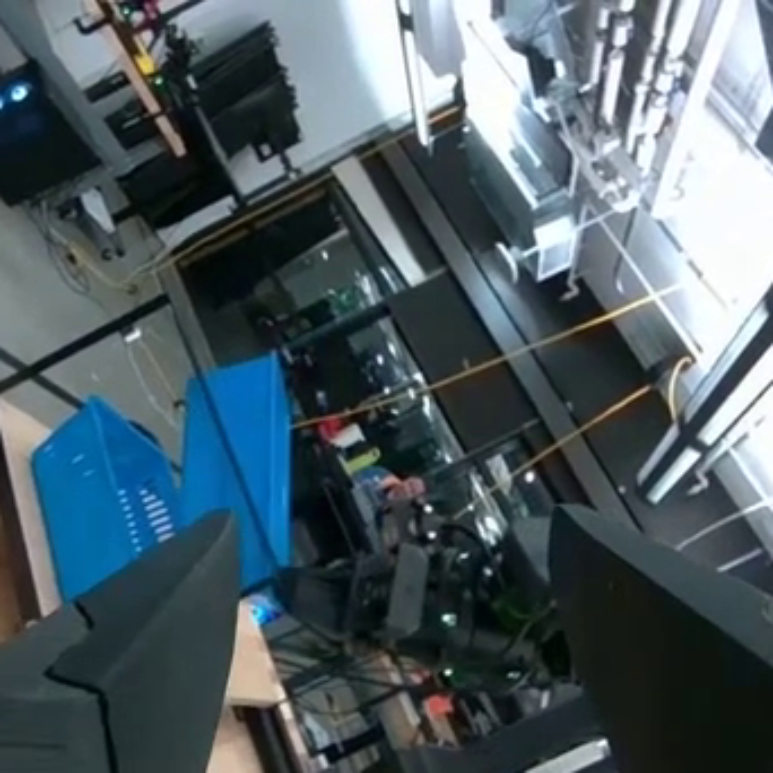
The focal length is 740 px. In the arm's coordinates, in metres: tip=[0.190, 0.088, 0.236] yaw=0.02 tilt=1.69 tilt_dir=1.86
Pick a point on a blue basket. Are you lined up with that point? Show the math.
Blue basket: at (102, 466)
Where the gripper would land if it went straight down: left of the picture
Error right in the picture ≈ -0.037 m (measured parallel to the ground, though from here the point appears right of the landing spot)
Error up in the picture ≈ 0.321 m
Picture right, in the arm's axes = (cos(yaw), sin(yaw)) = (cos(0.02), sin(0.02)) = (1.000, 0.020)
Picture up, in the arm's axes = (-sin(yaw), cos(yaw)) = (-0.020, 1.000)
Move = error right × picture right + error up × picture up = -0.037 × (1.000, 0.020) + 0.321 × (-0.020, 1.000) = (-0.043, 0.320) m
New position = tip + move = (0.190, 0.088) + (-0.043, 0.320) = (0.147, 0.408) m
Distance to move = √((-0.043)² + 0.320²) = 0.323 m
Lined up (within 0.02 m)? 0.323 ≥ 0.02, so no
